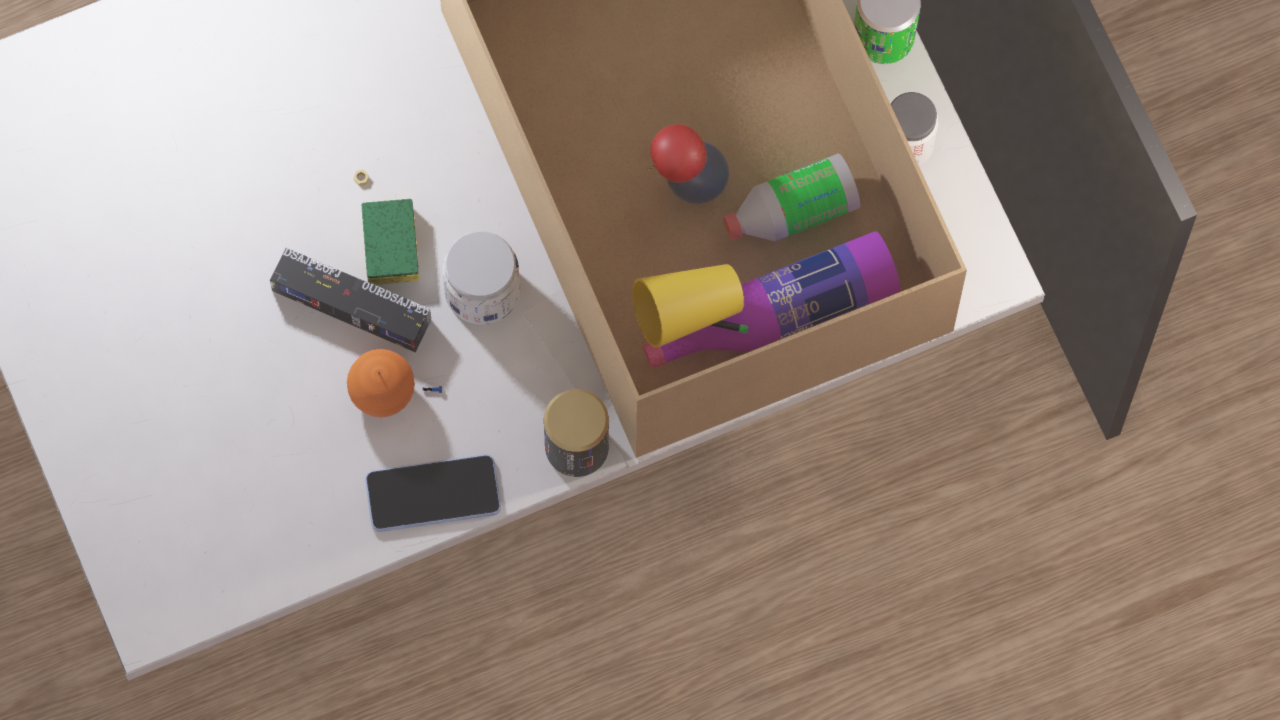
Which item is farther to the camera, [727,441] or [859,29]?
[727,441]

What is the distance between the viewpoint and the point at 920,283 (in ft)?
18.131

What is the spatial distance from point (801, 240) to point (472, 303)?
401mm

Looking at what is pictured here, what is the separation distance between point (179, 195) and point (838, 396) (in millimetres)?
1111

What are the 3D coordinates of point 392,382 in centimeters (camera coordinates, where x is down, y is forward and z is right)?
(2.6, 541.7, -28.3)

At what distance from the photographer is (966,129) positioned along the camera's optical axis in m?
6.342

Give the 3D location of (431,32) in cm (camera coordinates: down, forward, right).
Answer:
(-38.8, 562.3, -24.7)

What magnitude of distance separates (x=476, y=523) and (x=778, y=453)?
0.907m

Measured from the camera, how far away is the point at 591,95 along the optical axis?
5.596 meters

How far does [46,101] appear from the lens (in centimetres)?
559.4

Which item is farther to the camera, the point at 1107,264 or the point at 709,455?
the point at 709,455

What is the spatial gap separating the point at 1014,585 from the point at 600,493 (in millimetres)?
556

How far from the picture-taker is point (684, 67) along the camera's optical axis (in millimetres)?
5608

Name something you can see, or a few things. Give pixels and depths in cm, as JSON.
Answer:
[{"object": "phone", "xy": [433, 493], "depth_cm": 544.0}]

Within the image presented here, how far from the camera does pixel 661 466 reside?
6257 millimetres

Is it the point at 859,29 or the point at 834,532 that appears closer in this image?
the point at 859,29

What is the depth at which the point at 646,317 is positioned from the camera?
5405mm

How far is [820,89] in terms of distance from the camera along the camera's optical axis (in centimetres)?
560.0
